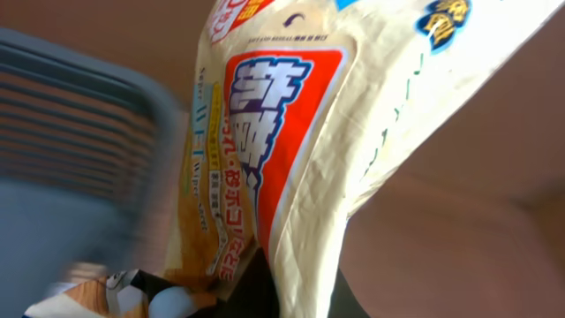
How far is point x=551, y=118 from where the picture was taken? About 27 inches from the camera.
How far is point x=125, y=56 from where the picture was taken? About 22 inches from the camera.
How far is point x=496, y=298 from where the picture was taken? About 28 inches from the camera.
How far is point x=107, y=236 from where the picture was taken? About 17 inches from the camera.
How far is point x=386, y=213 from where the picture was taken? About 29 inches from the camera.
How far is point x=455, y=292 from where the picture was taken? About 26 inches from the camera.
